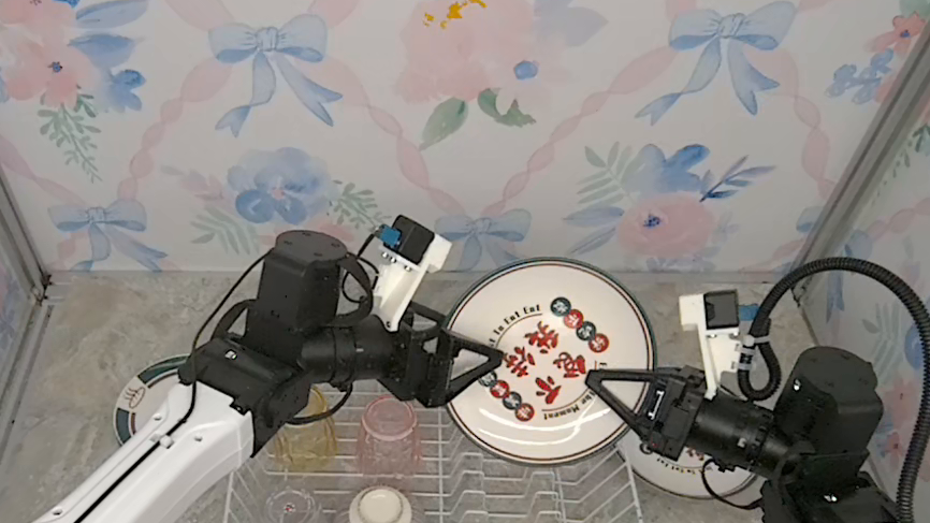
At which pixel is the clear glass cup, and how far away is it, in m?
(289, 509), 0.861 m
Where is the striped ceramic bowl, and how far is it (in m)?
(380, 514), 0.893 m
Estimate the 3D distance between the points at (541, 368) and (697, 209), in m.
0.58
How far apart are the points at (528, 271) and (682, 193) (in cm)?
56.0
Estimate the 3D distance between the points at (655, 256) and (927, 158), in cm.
36.6
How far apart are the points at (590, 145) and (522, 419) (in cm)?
50.4
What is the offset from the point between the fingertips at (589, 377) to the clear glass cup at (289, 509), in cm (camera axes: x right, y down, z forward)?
-29.3, 14.4, 10.8
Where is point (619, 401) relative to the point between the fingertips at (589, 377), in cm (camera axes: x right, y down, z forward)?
2.4, 2.1, -1.5
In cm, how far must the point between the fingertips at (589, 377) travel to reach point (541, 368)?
4.6
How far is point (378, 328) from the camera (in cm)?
68.2
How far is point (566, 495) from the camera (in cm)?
98.2
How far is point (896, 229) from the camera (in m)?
1.07
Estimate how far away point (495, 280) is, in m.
0.72
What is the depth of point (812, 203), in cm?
115.9
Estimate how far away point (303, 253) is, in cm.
60.9
